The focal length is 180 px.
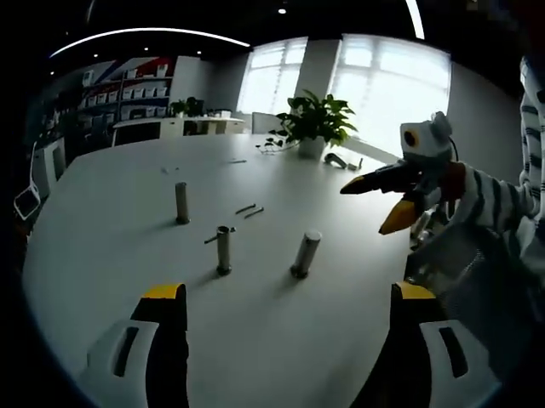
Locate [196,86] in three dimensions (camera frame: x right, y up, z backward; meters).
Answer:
(-2.636, 3.623, -4.009)

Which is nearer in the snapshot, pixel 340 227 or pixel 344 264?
pixel 344 264

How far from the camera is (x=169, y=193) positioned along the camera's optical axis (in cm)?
32.8

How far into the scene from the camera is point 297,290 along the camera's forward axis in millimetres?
200

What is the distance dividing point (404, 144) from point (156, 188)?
489mm

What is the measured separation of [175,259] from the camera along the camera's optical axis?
194 millimetres

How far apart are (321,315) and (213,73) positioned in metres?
6.233

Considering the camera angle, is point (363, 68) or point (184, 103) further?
point (184, 103)

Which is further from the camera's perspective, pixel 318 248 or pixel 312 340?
pixel 318 248

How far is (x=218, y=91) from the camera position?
419.6 cm

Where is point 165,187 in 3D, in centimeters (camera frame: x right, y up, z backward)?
(-27.2, 4.3, -34.5)

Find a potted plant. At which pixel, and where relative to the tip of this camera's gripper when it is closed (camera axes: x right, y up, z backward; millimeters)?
(312, 127), offset (140, 442, -684)

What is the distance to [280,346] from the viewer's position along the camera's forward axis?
0.436 ft

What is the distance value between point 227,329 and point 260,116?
1.831 metres

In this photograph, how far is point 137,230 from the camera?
210mm

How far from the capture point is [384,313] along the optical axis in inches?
7.01

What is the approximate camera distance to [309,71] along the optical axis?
7.719 feet

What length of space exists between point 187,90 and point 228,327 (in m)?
5.883
